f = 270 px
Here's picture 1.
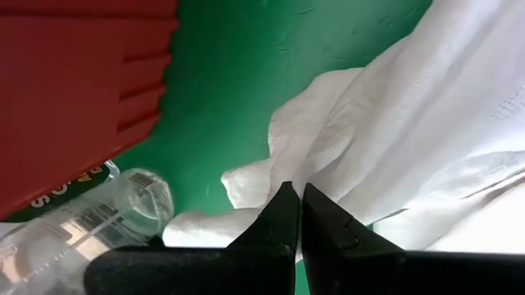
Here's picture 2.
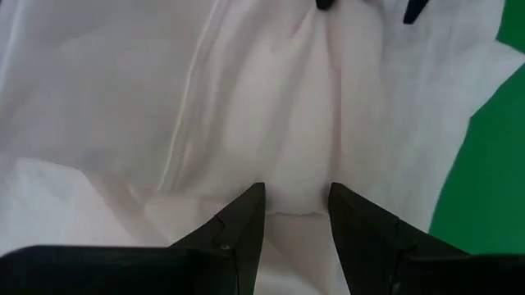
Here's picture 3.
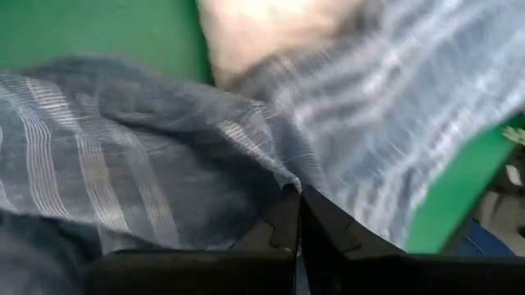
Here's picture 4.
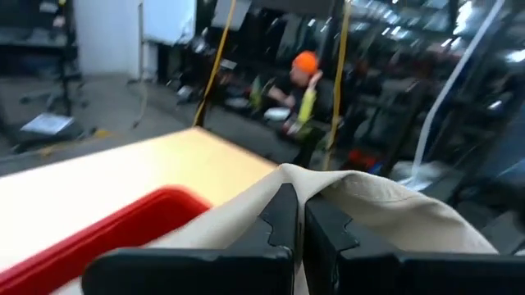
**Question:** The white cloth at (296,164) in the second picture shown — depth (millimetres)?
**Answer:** 110 millimetres

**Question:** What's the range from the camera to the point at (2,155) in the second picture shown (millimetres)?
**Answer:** 112 millimetres

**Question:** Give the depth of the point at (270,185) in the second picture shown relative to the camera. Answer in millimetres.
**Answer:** 110 millimetres

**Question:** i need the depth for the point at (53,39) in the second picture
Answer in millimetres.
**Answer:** 116 millimetres

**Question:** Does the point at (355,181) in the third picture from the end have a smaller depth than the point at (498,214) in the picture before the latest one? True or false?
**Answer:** True

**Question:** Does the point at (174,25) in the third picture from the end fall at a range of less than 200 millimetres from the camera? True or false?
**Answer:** True

